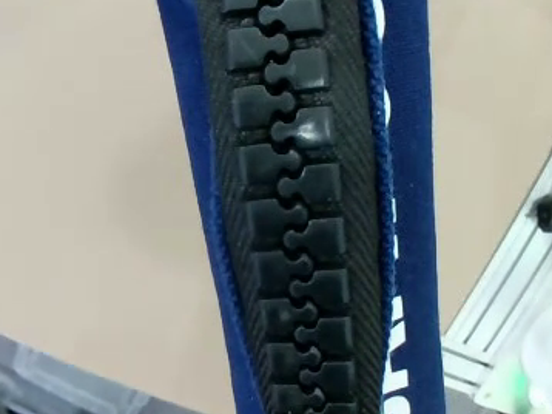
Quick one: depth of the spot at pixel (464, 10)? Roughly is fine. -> 14 in
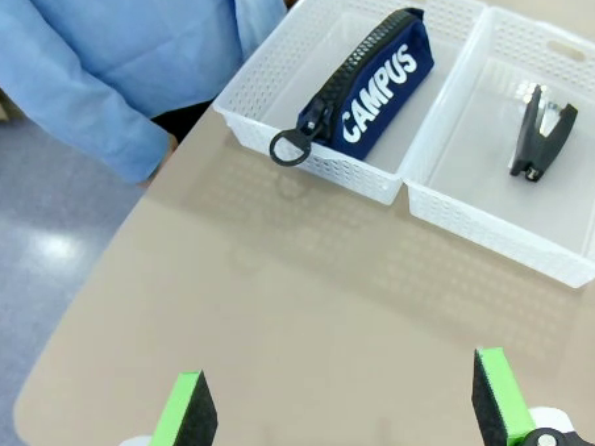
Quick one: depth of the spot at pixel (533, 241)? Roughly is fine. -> 15 in
